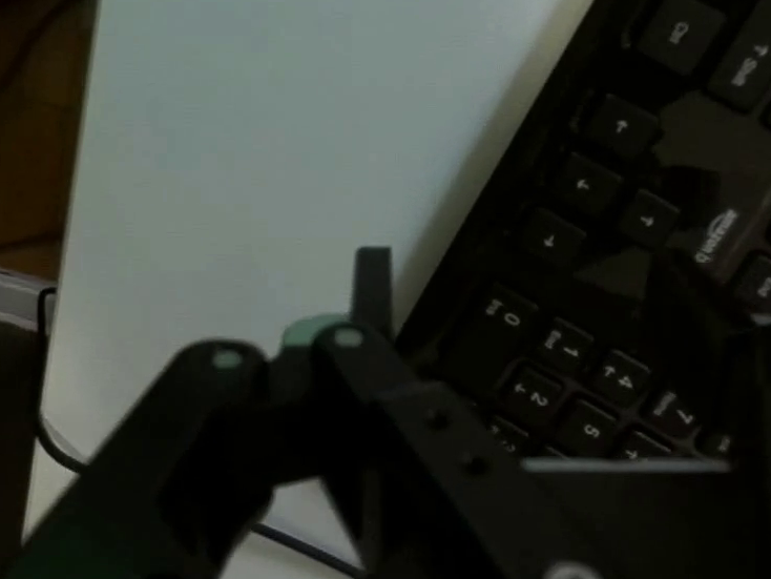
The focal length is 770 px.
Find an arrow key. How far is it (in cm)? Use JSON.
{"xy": [548, 236], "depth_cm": 22.7}
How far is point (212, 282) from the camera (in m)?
0.26
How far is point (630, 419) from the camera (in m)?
0.23
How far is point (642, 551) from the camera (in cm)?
8.3
